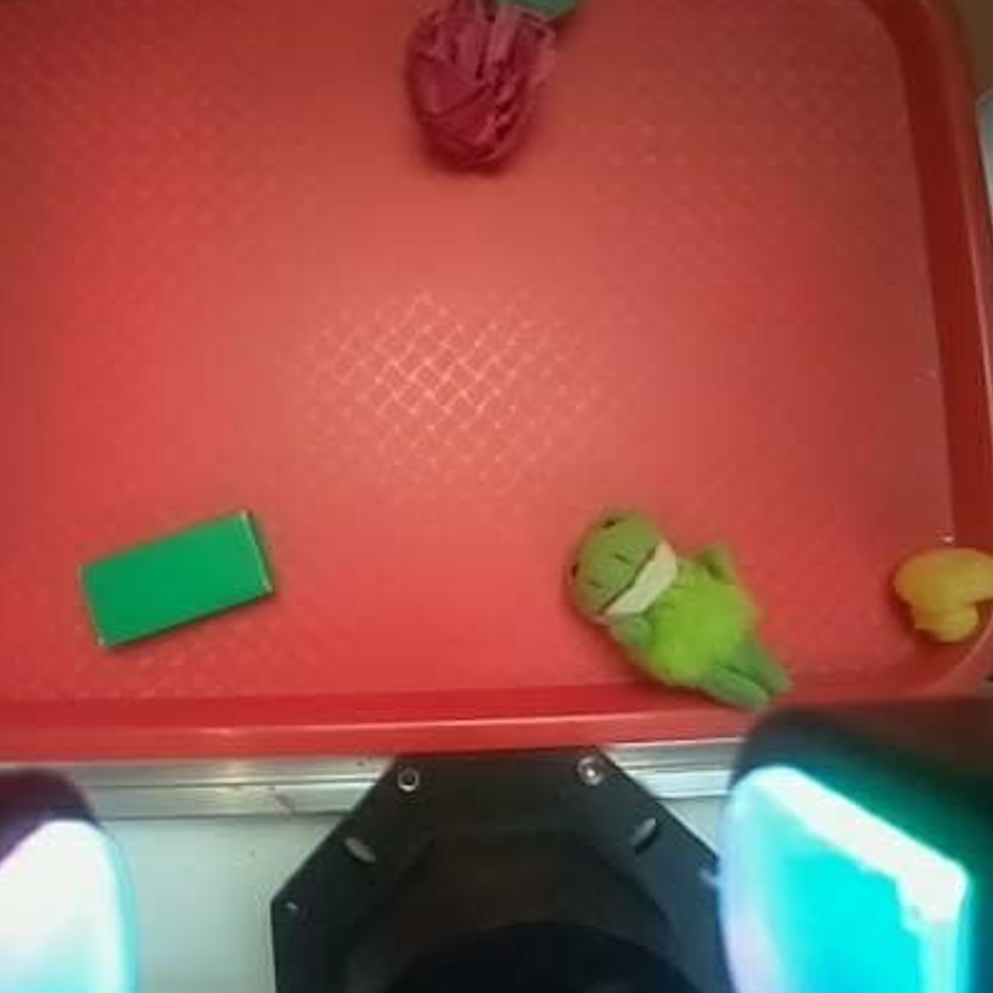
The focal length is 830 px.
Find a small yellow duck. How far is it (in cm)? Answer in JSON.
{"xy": [951, 591], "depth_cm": 27.6}
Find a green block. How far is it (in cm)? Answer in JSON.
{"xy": [178, 574], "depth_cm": 27.7}
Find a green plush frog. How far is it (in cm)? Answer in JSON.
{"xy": [669, 606], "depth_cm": 26.8}
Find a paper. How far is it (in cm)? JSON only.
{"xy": [476, 73], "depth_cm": 26.7}
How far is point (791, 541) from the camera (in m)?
0.294
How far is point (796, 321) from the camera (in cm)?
29.9
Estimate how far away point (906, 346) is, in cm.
30.0
